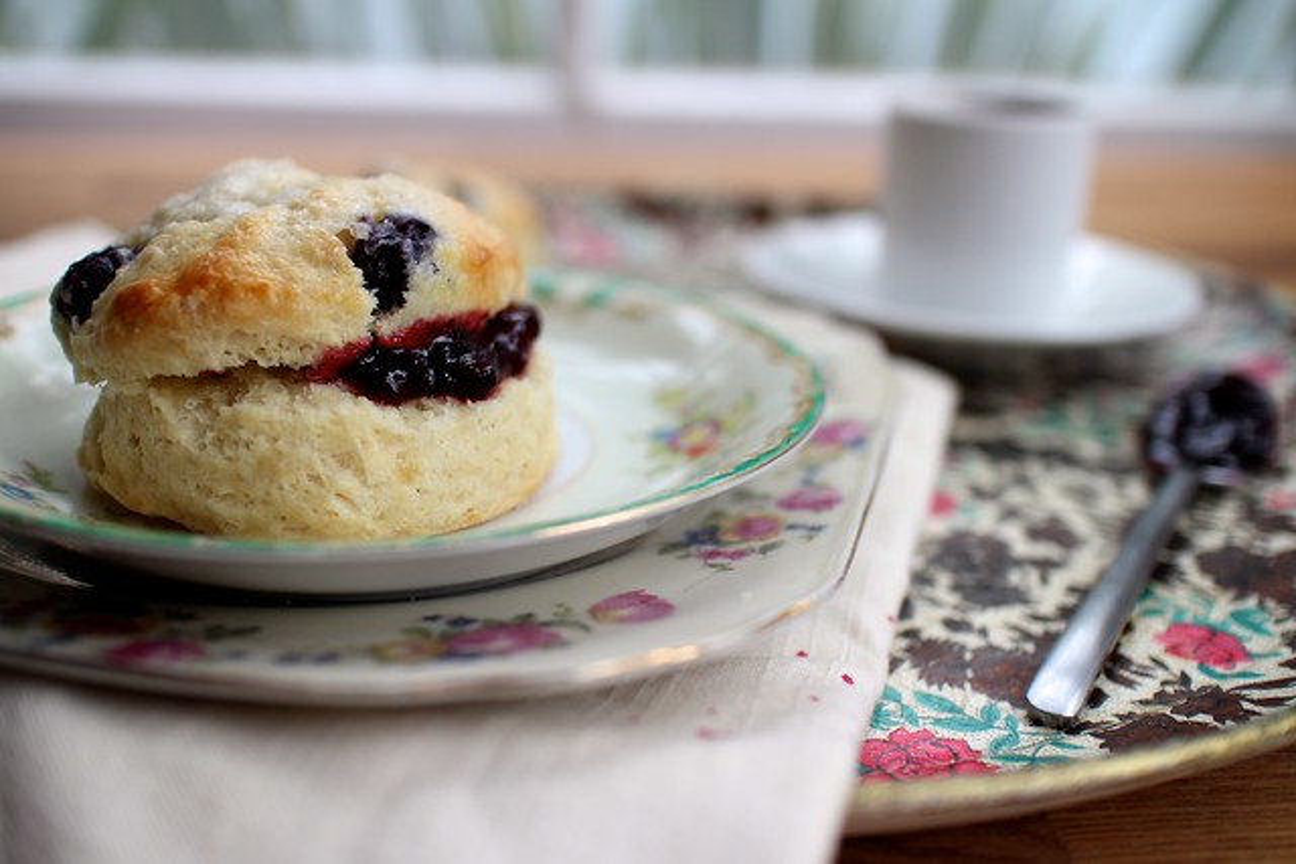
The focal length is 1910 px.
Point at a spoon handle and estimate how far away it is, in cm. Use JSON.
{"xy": [1106, 608], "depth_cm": 31.8}
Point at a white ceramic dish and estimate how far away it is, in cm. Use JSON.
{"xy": [1082, 322], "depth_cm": 45.2}
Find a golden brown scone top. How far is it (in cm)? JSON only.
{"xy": [278, 276], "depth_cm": 29.1}
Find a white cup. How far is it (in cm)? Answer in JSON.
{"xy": [985, 201], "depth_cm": 45.4}
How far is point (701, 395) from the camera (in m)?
0.364
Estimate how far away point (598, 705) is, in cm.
27.4
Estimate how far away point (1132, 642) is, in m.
0.315
